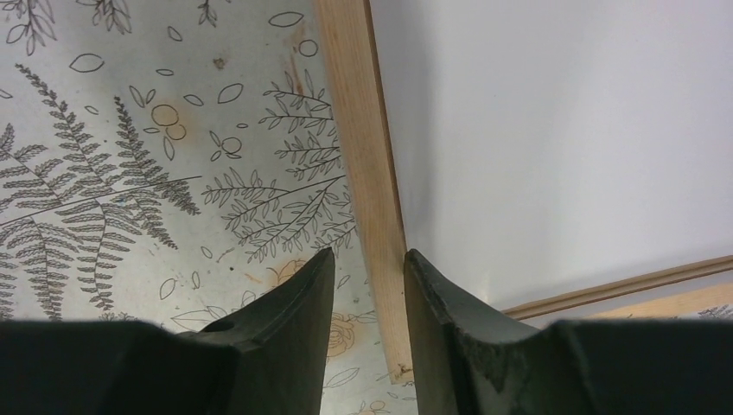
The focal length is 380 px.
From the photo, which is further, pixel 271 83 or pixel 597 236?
pixel 597 236

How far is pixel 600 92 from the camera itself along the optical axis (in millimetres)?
149

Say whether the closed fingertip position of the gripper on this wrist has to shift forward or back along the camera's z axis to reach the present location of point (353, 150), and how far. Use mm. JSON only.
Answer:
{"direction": "back", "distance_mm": 18}

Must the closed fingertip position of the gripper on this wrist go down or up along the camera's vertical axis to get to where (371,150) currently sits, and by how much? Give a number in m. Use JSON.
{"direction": "up", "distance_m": 0.040}

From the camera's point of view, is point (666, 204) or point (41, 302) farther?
point (666, 204)

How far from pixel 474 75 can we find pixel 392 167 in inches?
1.80

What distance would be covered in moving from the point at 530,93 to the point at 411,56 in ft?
0.164

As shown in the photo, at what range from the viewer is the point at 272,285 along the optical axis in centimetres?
16.8

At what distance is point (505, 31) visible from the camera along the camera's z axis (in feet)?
0.441

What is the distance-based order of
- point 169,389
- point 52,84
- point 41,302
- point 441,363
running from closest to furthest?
point 169,389, point 441,363, point 52,84, point 41,302

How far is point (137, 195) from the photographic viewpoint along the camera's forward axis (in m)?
0.142

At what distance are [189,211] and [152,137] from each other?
3.1cm

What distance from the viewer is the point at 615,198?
171mm

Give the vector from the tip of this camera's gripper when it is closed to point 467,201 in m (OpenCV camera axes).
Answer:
(0.043, -0.023, 0.012)

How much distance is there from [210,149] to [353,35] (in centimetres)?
6.6

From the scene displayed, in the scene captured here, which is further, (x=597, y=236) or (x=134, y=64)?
(x=597, y=236)

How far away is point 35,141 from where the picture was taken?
129mm

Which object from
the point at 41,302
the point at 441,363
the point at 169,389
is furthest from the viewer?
the point at 41,302

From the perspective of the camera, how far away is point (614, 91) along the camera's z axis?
150 millimetres

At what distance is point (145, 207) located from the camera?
5.71 inches

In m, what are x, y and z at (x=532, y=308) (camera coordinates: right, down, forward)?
(0.081, 0.048, 0.187)

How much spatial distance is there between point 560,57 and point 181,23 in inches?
5.34

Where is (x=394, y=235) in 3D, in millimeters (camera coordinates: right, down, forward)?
(10, 9, 149)

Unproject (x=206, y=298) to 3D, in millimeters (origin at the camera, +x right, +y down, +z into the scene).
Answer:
(-73, 39, 166)

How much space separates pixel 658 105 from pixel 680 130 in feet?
0.061

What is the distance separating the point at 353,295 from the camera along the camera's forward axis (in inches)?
6.96

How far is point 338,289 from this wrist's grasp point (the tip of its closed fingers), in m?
0.034
